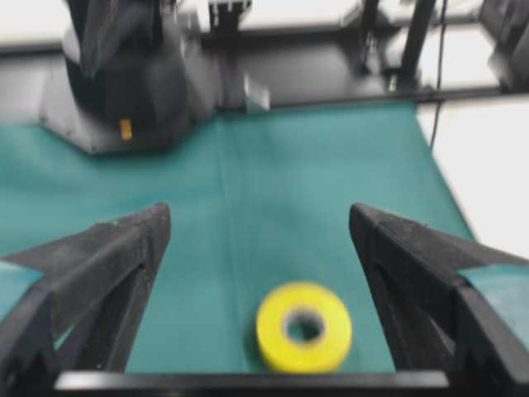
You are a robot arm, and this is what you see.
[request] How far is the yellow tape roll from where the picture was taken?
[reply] Roughly 17.1 in from the viewpoint.
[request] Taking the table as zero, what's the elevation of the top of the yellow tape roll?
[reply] It reaches 0.7 in.
